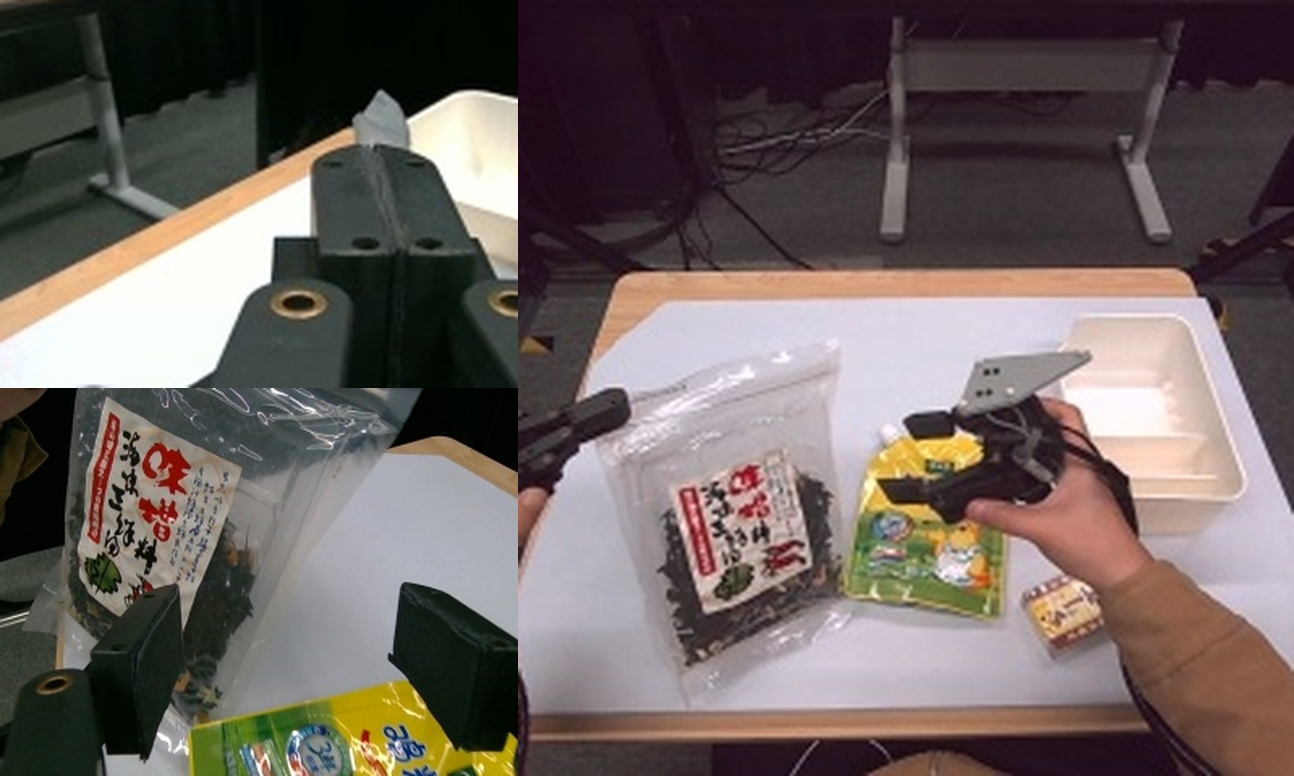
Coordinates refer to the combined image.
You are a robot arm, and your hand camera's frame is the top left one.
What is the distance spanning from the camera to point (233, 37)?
292.8 centimetres

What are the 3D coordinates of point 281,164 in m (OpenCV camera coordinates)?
(0.028, -0.034, 0.769)

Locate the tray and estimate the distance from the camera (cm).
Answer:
[471,154], 66.4 cm

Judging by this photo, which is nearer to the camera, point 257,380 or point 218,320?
point 257,380

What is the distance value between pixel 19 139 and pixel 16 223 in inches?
11.29

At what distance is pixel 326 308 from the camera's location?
0.248 feet

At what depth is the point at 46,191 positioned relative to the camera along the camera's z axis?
2260 mm

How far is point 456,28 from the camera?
125.5cm

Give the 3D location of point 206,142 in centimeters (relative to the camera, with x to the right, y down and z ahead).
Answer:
(-19.2, -19.1, 253.7)

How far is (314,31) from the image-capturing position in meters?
1.501

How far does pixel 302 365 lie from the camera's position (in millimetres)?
66

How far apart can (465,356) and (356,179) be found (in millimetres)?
45

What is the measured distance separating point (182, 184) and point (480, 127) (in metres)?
1.635

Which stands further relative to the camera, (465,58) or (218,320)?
(465,58)

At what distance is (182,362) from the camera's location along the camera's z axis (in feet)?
1.505

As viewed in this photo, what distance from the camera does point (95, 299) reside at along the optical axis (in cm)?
53.4

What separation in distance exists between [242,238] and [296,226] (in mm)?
53

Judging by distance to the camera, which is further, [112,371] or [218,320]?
[218,320]
